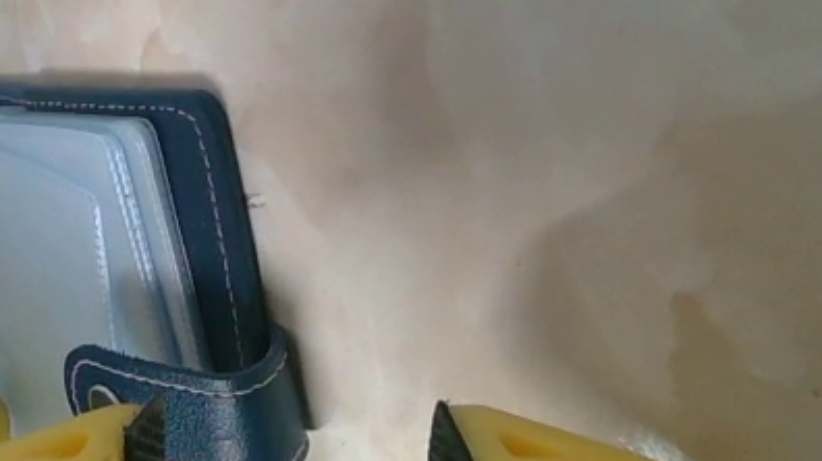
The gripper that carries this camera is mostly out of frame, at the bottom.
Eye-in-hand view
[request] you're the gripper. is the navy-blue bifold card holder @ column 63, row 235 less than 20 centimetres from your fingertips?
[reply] yes
